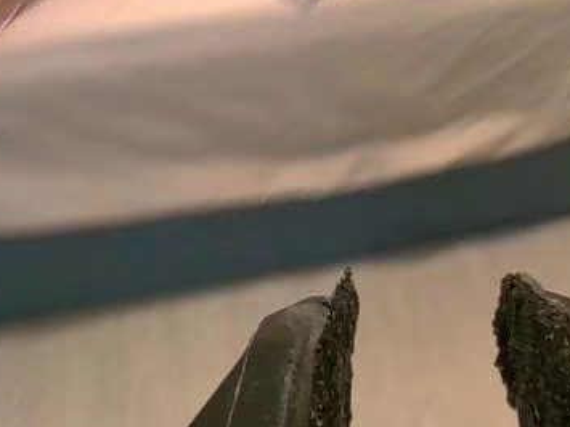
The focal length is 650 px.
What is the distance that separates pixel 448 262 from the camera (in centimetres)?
88.4

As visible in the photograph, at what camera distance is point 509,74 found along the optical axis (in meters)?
0.683

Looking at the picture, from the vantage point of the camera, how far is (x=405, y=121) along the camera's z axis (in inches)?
28.02

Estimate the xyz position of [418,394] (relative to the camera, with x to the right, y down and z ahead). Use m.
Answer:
(0.161, 0.219, 0.765)

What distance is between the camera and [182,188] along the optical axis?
73.4 centimetres

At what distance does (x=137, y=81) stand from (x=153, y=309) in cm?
37.6

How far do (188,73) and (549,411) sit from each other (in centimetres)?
59.6

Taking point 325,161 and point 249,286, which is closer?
point 325,161

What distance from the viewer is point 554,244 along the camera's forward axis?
0.875 m

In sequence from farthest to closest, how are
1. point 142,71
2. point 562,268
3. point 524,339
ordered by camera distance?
point 562,268
point 142,71
point 524,339

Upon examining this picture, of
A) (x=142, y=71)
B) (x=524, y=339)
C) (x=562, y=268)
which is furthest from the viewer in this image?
(x=562, y=268)

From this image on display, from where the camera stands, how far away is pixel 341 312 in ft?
0.297

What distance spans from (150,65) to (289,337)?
1.911ft

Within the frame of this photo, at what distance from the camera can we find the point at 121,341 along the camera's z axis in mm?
887

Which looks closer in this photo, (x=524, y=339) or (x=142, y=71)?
(x=524, y=339)

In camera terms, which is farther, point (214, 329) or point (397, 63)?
point (214, 329)

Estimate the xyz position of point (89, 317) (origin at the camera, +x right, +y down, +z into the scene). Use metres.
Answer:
(-0.267, 0.144, 0.921)

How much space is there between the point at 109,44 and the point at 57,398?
0.469m

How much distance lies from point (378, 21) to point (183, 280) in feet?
1.460

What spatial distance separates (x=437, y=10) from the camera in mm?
625

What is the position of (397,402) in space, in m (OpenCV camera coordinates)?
(0.135, 0.228, 0.763)

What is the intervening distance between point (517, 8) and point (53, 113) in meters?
0.459

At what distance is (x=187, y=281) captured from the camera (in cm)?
90.0
